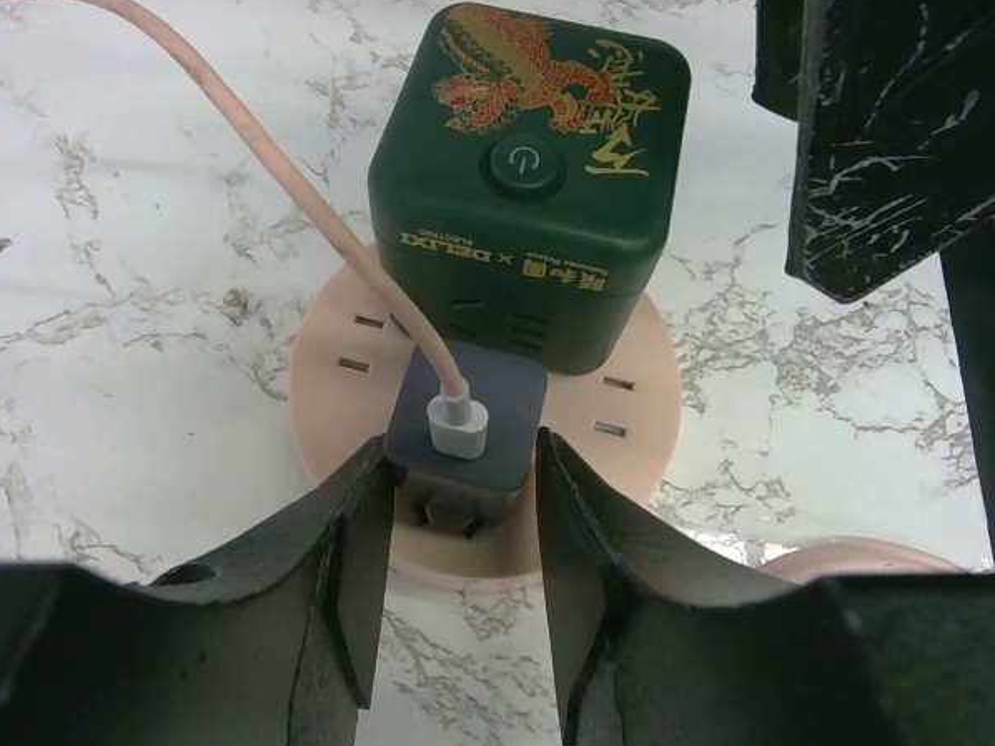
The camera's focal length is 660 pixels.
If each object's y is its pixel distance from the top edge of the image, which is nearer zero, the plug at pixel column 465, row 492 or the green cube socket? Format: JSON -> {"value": "the green cube socket"}
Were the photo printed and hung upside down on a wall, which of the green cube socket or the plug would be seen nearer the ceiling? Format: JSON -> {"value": "the plug"}
